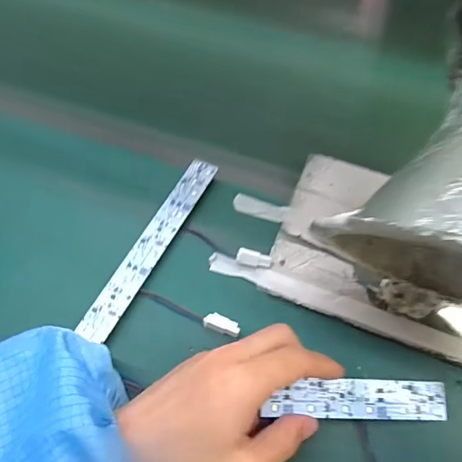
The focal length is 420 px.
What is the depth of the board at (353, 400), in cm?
27.1
